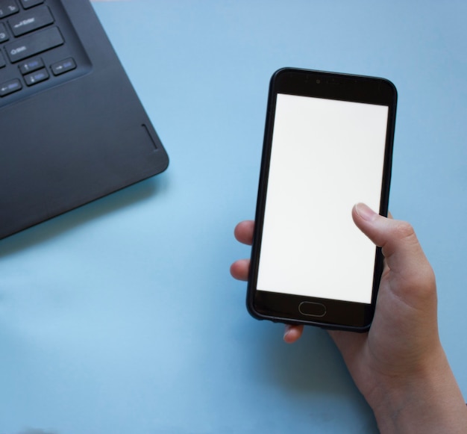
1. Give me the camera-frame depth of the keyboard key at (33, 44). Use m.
0.464 m
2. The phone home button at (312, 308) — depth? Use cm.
43.9 cm
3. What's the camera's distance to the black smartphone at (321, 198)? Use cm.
45.0 cm
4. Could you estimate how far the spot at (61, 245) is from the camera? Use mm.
469 mm
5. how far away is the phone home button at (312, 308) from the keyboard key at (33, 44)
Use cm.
23.9 cm
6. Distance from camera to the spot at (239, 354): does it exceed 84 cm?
No
